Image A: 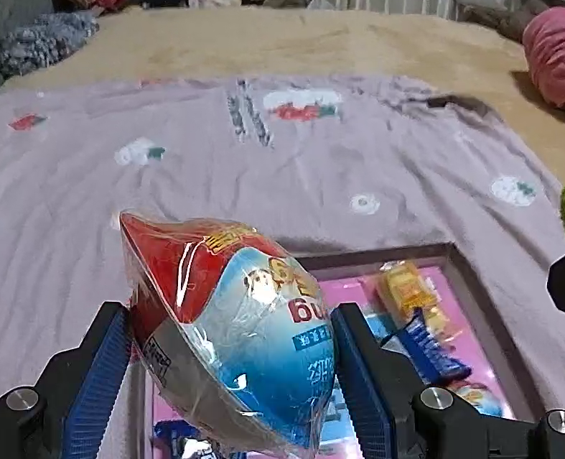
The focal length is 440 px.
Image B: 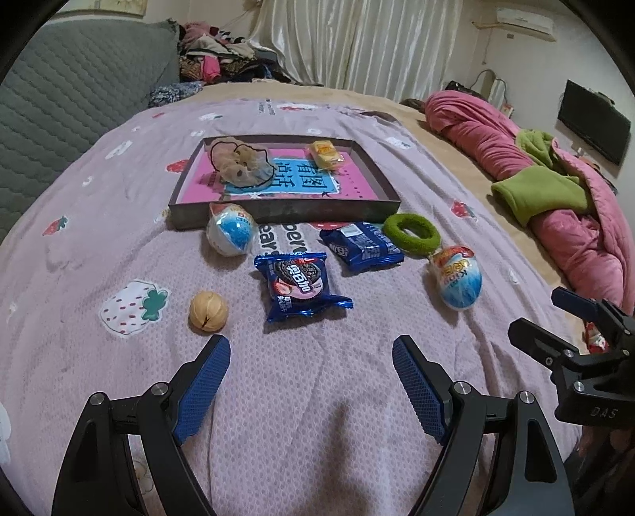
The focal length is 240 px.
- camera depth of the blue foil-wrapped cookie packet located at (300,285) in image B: 202 mm
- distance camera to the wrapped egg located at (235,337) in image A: 96 mm
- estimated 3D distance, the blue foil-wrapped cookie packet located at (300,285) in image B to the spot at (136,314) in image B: 152 mm
